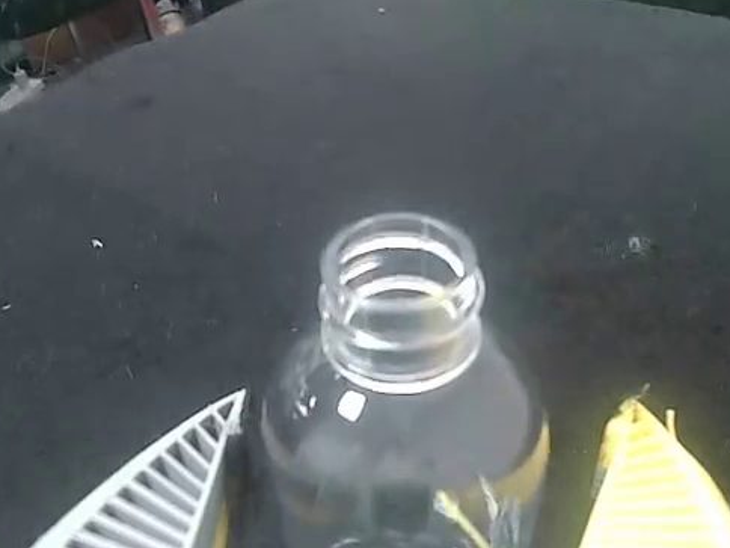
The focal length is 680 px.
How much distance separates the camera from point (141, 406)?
216mm

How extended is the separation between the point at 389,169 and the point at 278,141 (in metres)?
0.064

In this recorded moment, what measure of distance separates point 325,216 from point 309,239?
0.64 inches

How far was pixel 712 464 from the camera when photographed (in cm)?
19.1

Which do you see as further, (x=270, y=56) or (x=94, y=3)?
(x=94, y=3)

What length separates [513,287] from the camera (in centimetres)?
24.9

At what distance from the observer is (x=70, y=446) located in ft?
0.677

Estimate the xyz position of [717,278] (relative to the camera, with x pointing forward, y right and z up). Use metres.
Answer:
(0.245, 0.122, -0.002)

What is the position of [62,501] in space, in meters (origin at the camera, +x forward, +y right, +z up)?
(0.190, -0.087, -0.065)

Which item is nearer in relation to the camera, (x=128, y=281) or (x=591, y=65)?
(x=128, y=281)

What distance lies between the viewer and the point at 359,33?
0.437 m

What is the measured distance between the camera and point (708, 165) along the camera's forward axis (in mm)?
294

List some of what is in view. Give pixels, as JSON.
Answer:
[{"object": "clear bottle", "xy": [401, 310]}]

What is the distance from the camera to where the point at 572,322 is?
0.235 meters

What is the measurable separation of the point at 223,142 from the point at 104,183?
0.062 metres

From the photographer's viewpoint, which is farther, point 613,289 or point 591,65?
point 591,65

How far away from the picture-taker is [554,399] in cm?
21.0
